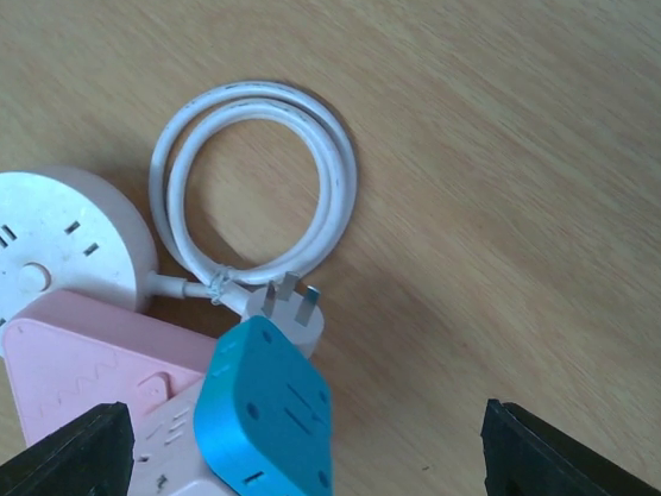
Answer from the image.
Which statement about distance from the camera is false: the blue plug block at (263,407) is nearer or the white round socket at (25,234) is nearer? Return JSON. Answer: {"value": "the white round socket is nearer"}
From the camera's view, if the gripper moved a little leftward, would the space between it and the white round socket get smaller or larger? Return JSON. Answer: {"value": "smaller"}
From the camera's view, would pushing the white round socket on its right side make it slide toward the white plug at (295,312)? Return JSON. Answer: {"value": "no"}
If a robot asked for the item further left, in the camera's view, chose wrongly, which did it take, the pink wedge-shaped power strip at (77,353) or the blue plug block at (263,407)? Return JSON. Answer: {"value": "the blue plug block"}
If the gripper needs to retreat from the pink wedge-shaped power strip, does it go right or left from the camera's viewpoint? Return JSON. Answer: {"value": "right"}
If a portrait-mode effect kept the foreground crisp and blurred the background, which of the white round socket or the blue plug block at (263,407) would end up sharper? Return JSON. Answer: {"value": "the blue plug block"}
